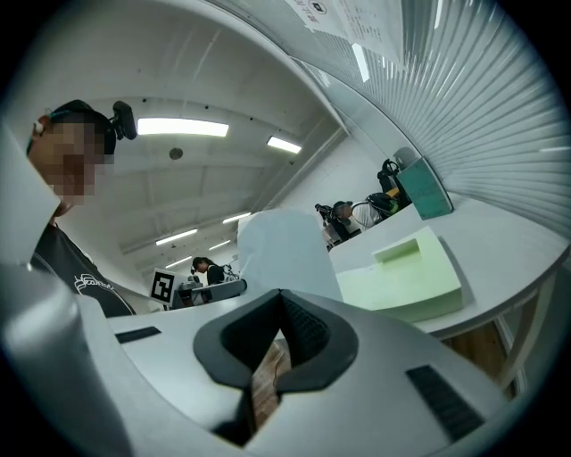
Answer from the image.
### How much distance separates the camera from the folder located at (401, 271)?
0.34 m

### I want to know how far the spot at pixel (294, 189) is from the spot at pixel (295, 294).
5.60 m

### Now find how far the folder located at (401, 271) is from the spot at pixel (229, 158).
4.14 m

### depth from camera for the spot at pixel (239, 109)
2.32 m

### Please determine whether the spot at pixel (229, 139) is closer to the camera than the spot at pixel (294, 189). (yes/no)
yes

